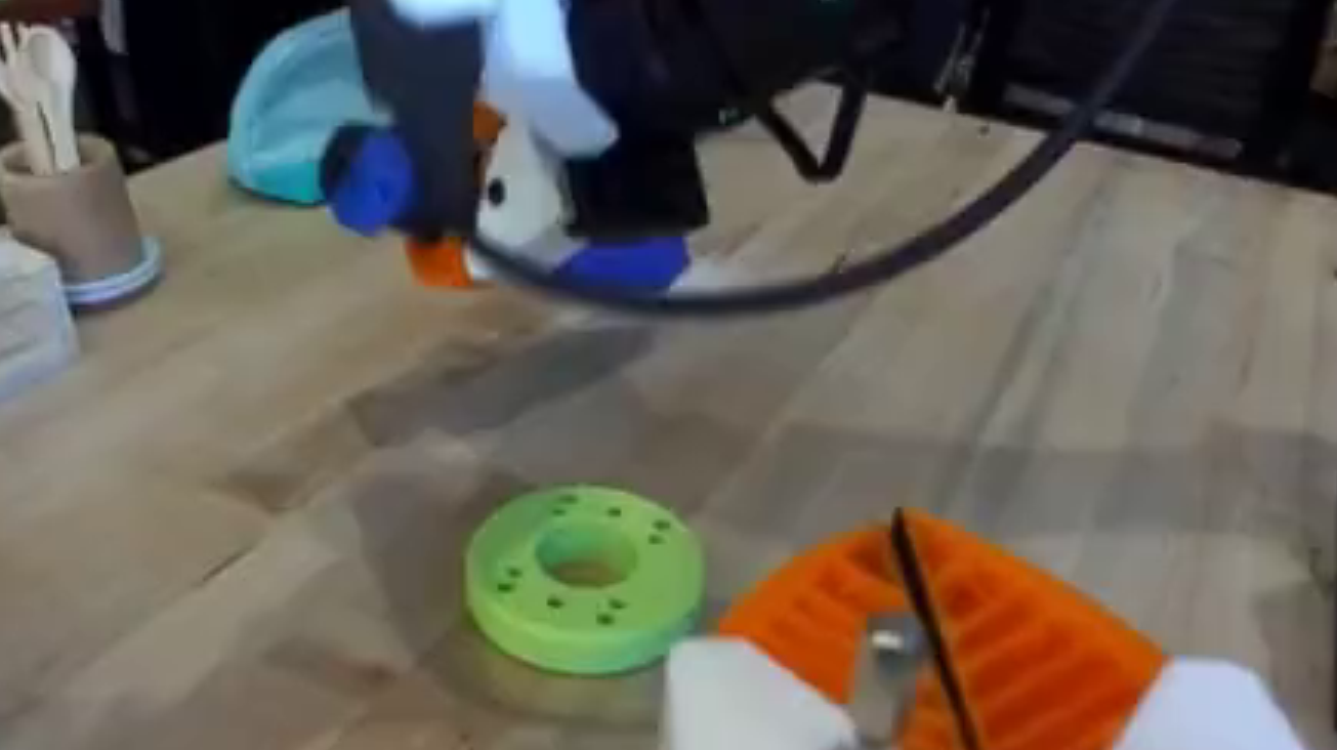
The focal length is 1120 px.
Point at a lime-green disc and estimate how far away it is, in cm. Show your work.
Pixel: (582, 560)
Opposite edges: (468, 580), (702, 580)
Span in the image = 702 − 468 = 234 px
Physical span ≈ 8.4 cm
Distance from the camera = focal length × physical span / span in the image = 1120 × 8.4 / 234 = 40.2 cm
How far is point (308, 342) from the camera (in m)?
0.560
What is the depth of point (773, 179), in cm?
77.6
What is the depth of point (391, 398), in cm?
52.3
